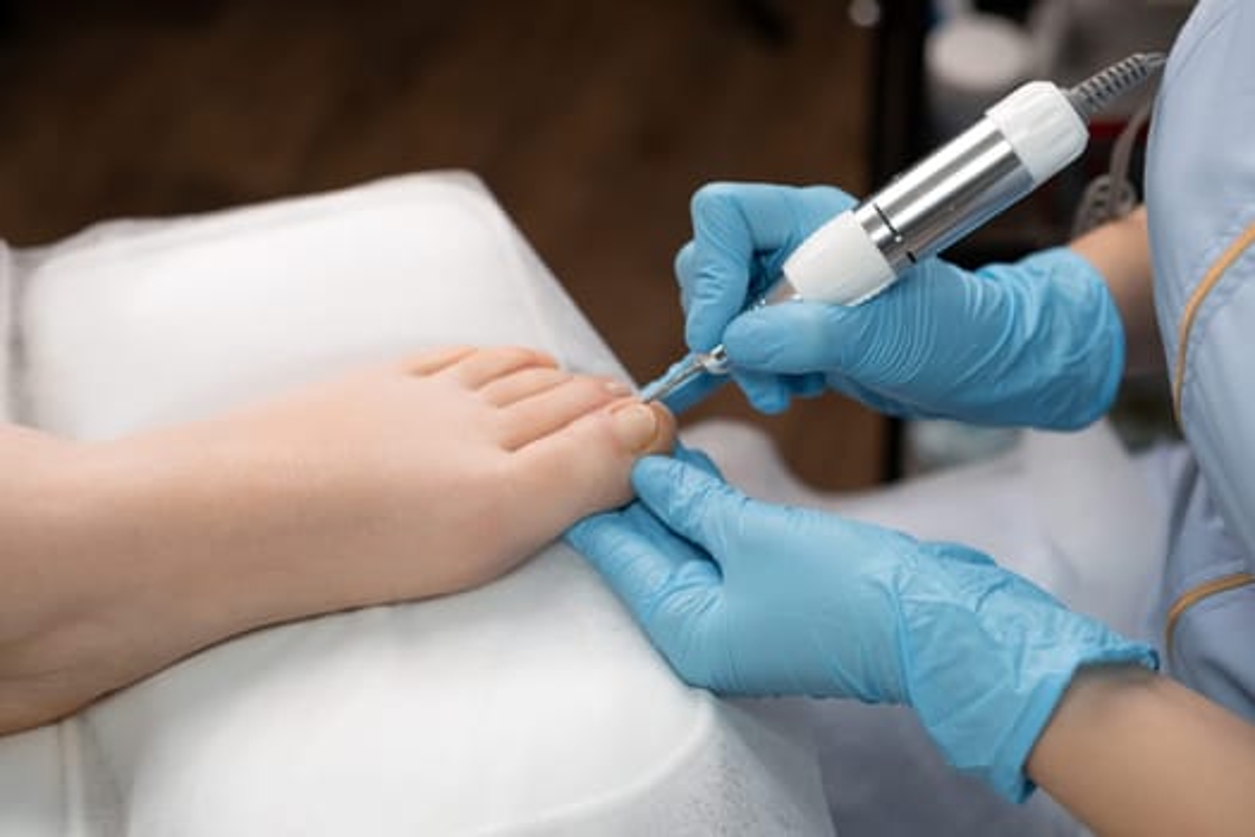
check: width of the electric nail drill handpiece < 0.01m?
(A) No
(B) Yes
A
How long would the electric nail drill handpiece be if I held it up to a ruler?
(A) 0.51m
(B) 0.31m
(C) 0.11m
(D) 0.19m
D
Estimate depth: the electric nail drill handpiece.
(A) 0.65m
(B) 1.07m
A
